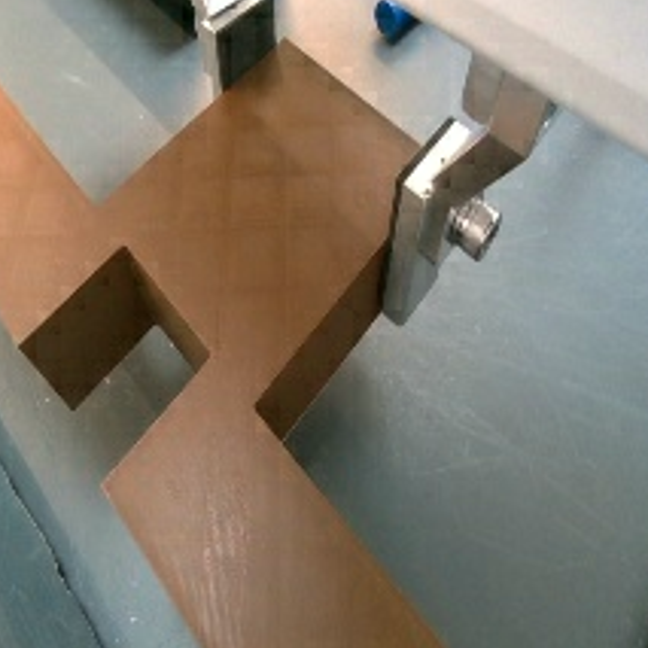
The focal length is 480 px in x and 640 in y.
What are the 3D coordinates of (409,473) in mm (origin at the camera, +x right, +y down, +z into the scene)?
(30, 40, 171)

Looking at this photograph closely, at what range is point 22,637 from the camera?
12.8cm

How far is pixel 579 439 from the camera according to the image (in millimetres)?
179

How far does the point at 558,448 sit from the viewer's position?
178mm

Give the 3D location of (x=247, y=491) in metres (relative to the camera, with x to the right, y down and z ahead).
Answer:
(-0.016, 0.026, 0.098)

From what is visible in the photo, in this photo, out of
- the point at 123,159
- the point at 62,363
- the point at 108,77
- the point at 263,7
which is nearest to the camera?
the point at 62,363

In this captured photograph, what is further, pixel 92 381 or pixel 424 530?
pixel 424 530

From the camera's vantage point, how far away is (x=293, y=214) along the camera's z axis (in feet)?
0.416

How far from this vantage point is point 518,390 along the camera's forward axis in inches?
7.31

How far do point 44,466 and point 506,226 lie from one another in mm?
202

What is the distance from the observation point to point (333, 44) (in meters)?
0.259

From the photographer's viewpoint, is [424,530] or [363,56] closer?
[424,530]

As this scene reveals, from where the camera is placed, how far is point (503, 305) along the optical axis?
0.656 ft

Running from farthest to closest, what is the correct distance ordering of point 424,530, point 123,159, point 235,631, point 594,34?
point 123,159, point 424,530, point 235,631, point 594,34

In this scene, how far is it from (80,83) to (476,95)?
21.9 cm

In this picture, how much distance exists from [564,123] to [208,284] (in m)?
0.207

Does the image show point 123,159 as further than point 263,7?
Yes

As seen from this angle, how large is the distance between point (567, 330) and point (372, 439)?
89 millimetres

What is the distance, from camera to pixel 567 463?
0.176 m

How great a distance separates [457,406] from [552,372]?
0.131 feet

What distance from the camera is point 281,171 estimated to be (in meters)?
0.133

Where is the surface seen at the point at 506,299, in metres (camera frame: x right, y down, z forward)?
(0.075, -0.008, 0.201)

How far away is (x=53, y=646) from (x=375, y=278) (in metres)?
0.119
